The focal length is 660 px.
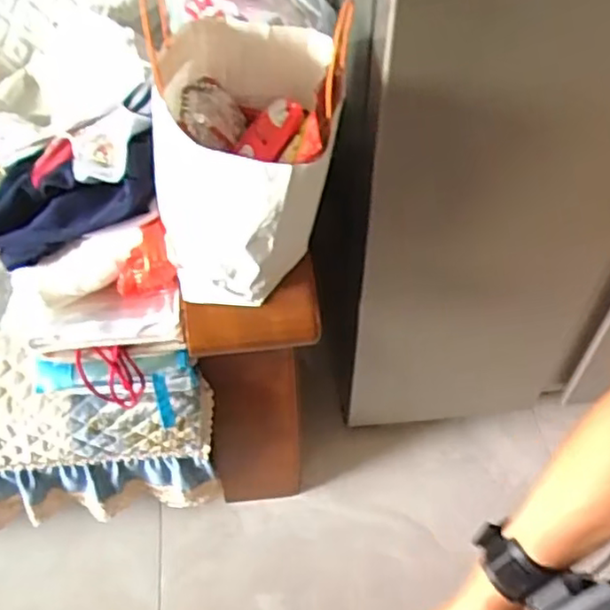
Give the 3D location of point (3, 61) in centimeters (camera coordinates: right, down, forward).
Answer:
(-53.9, -43.4, 118.2)

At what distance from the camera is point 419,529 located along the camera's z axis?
1.197 m

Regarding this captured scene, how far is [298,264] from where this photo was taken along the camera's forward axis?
89.7 cm

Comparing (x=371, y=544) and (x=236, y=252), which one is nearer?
(x=236, y=252)

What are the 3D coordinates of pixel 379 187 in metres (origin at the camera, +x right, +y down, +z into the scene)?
(0.105, -0.166, 0.944)

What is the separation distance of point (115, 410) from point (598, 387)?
1.122 metres

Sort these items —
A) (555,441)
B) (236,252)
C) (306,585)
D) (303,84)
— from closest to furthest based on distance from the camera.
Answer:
(236,252)
(303,84)
(306,585)
(555,441)

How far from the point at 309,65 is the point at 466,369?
0.708 m

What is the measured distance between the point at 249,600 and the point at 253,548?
0.320 feet

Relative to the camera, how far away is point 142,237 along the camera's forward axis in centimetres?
88.6

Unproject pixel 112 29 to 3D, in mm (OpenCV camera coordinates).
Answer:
(-309, -441, 1066)

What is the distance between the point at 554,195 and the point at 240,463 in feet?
2.329

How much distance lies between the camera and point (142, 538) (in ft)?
4.120

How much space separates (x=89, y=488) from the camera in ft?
3.621

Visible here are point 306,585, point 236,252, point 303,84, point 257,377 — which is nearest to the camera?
point 236,252

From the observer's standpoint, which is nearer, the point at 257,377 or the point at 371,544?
the point at 257,377

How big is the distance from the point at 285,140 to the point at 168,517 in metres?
0.831

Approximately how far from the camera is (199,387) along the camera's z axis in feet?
3.323

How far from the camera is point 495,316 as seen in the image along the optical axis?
4.009 ft

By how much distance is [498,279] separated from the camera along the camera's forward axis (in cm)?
115.9

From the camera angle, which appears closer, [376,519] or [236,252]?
[236,252]

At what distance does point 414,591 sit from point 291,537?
254mm

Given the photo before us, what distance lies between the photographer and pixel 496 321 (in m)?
1.230
